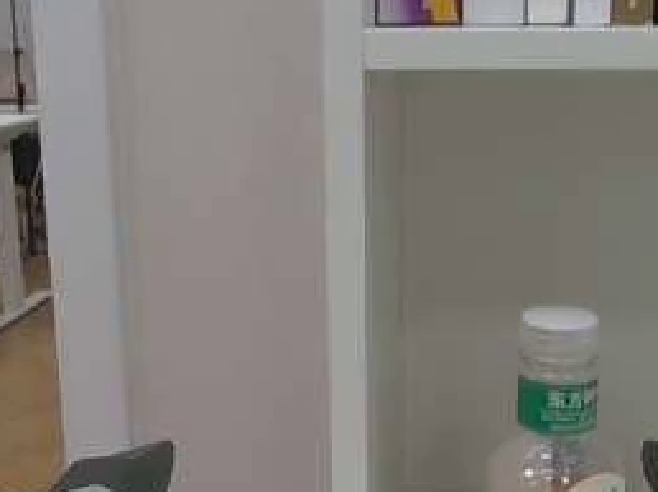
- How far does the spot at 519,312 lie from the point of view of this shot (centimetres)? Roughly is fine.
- approx. 71 cm
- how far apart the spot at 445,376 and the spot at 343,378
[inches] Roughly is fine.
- approx. 10 in
